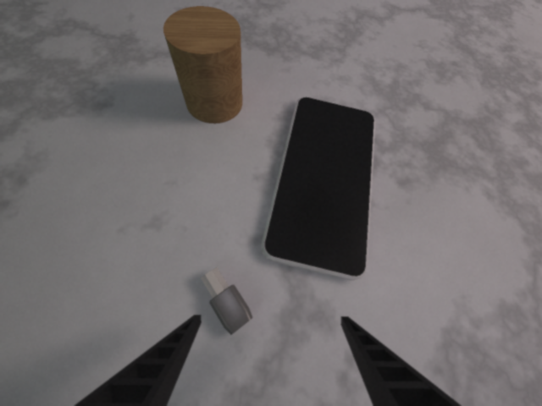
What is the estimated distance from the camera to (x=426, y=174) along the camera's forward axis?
0.209m

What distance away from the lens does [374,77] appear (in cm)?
25.3

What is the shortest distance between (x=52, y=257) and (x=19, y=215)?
0.138 ft

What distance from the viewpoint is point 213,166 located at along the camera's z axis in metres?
0.193

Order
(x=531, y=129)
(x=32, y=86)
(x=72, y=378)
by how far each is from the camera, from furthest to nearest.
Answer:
(x=531, y=129) > (x=32, y=86) > (x=72, y=378)

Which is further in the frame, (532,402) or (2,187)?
(2,187)

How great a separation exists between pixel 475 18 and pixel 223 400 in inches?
19.77

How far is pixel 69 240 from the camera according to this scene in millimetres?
161

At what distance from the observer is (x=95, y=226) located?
0.166m

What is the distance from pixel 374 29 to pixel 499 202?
237mm

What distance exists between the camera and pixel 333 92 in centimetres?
23.9

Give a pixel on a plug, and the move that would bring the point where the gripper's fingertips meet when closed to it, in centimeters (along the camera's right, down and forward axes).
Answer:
(226,302), offset (-2.7, 0.4, 2.9)

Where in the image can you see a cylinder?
(207, 61)

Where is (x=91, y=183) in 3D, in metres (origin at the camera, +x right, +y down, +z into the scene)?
(-0.134, -0.015, 0.179)

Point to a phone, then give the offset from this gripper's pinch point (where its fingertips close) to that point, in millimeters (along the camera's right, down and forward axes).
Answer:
(323, 191), offset (41, -66, 68)

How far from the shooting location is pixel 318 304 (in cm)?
15.9

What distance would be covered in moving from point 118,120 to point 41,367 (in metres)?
0.177

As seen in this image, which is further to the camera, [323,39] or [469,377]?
[323,39]

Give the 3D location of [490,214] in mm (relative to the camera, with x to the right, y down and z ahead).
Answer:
(183, 10, 199)

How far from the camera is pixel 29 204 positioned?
16.8 cm
